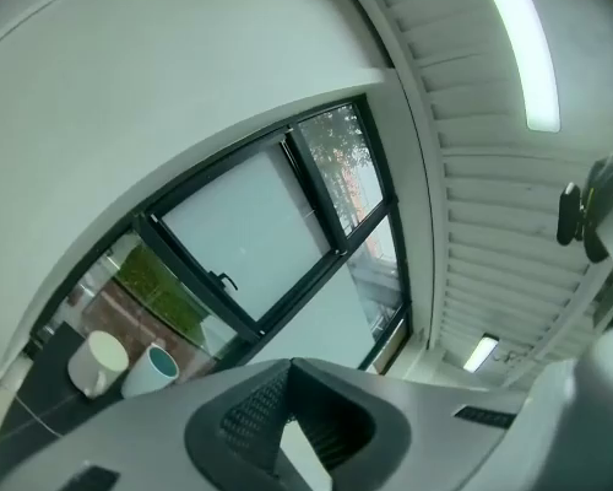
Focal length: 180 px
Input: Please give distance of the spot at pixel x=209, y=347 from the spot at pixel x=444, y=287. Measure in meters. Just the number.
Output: 3.19
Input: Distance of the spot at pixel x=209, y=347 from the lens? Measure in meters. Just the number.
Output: 0.99
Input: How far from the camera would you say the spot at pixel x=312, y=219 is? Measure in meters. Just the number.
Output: 1.30
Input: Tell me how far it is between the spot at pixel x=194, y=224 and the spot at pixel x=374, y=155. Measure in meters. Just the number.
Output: 1.62
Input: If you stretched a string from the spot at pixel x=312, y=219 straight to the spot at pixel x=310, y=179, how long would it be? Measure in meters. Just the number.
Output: 0.27
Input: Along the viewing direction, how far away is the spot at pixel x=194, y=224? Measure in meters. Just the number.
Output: 0.83
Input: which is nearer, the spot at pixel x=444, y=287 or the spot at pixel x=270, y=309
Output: spot at pixel x=270, y=309
